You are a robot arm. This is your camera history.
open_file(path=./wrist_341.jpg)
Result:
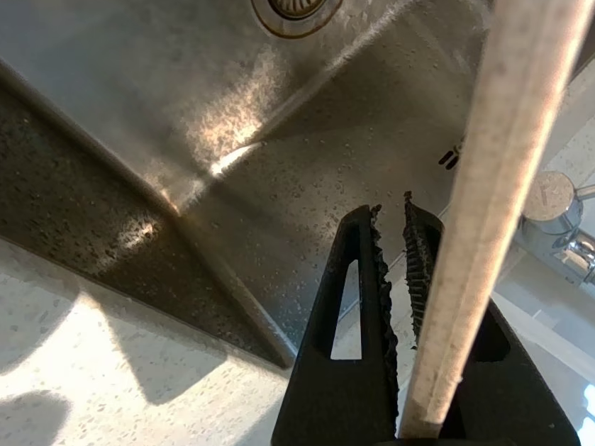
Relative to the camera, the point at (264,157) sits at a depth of 0.47 m.
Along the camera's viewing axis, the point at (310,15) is 0.44 m out.
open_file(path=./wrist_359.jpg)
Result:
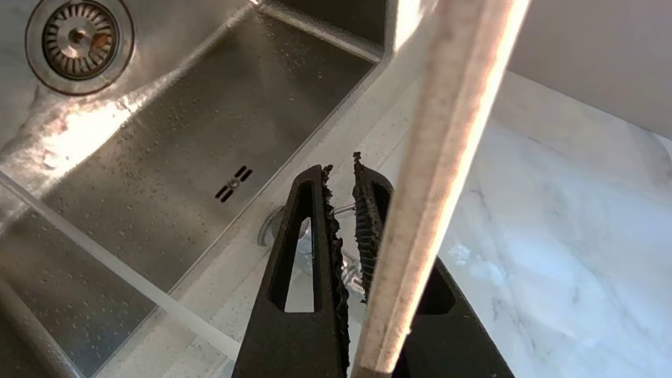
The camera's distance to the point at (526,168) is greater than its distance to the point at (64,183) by 0.14 m.
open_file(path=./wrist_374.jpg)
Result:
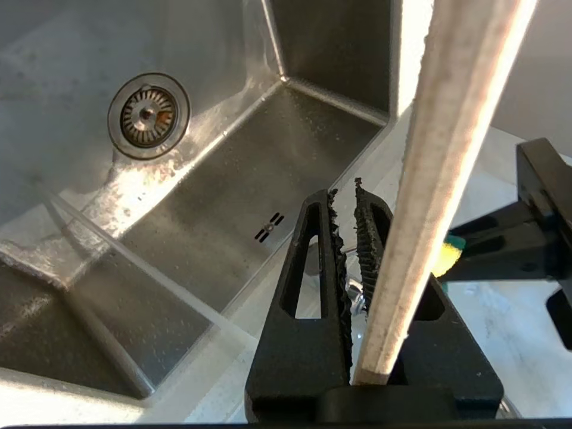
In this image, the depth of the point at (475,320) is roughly 0.52 m.
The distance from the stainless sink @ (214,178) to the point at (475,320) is 0.43 m.
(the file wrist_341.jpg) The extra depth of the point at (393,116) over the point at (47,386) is 0.27 m.
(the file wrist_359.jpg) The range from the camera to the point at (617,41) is 0.58 m.
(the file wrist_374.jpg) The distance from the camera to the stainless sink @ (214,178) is 0.59 m.
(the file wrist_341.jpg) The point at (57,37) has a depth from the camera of 0.32 m.
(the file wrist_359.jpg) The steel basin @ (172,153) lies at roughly 0.49 m from the camera.
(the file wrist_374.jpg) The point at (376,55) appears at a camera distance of 0.51 m.
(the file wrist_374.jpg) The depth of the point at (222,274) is 0.51 m.
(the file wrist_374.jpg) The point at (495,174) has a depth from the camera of 0.64 m.
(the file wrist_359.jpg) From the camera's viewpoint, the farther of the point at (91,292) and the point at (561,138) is the point at (561,138).
